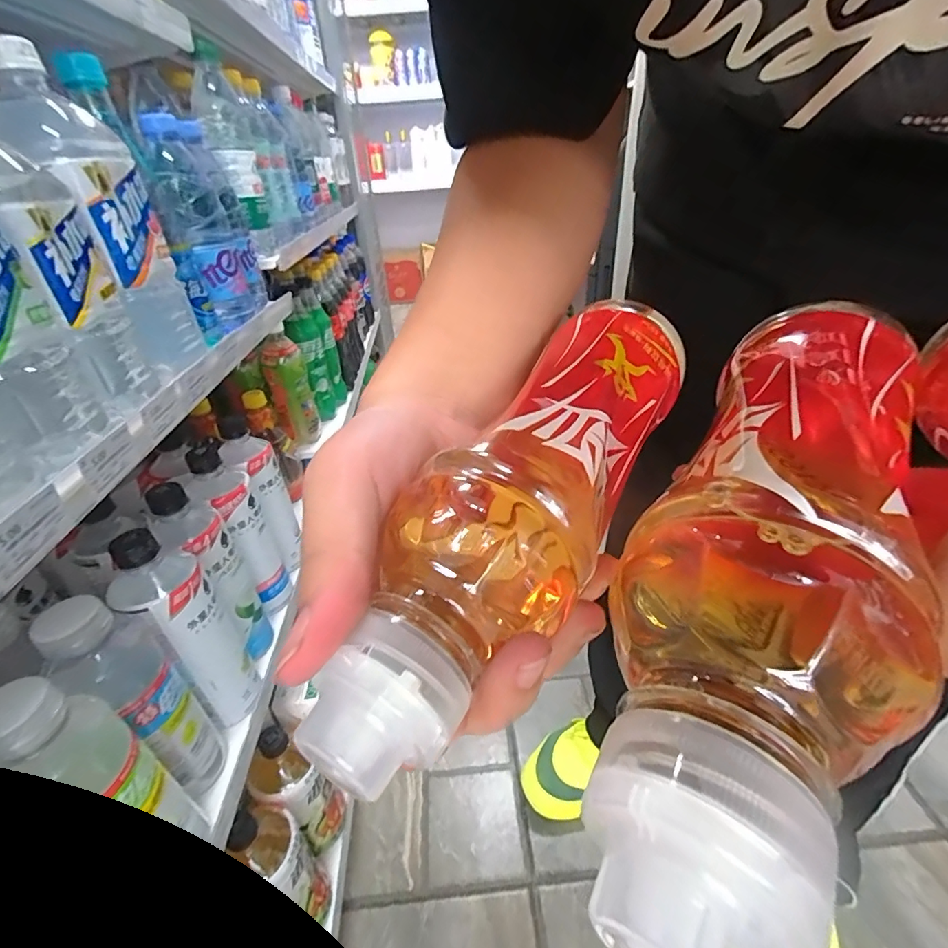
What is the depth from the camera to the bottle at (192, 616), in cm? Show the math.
Edges: (112, 541), (260, 695)
Physical size across the line of sight ≈ 18.9 cm
Apparent size = sqrt((260 - 112)^2 + (695 - 541)^2) = 214 px
Focal length ≈ 470 px
Distance from the camera = focal length * physical size / apparent size = 470 * 18.9 / 214 = 41.5 cm
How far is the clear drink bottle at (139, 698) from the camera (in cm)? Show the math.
Edges: (37, 615), (224, 767)
Physical size across the line of sight ≈ 18.5 cm
Apparent size = sqrt((224 - 37)^2 + (767 - 615)^2) = 241 px
Distance from the camera = focal length * physical size / apparent size = 470 * 18.5 / 241 = 36.1 cm
